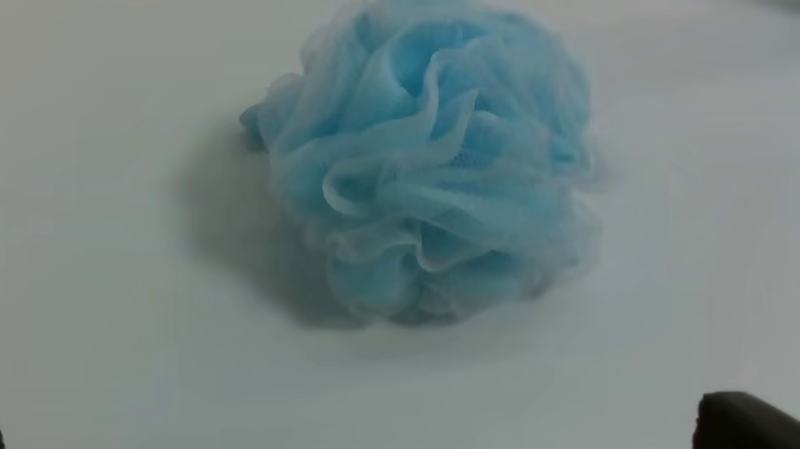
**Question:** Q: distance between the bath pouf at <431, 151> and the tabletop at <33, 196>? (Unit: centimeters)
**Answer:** 21.3

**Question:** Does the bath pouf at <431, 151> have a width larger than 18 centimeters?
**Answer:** No.

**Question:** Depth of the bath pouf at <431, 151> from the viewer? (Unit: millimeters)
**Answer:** 342

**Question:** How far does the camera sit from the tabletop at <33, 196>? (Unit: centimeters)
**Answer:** 45.2

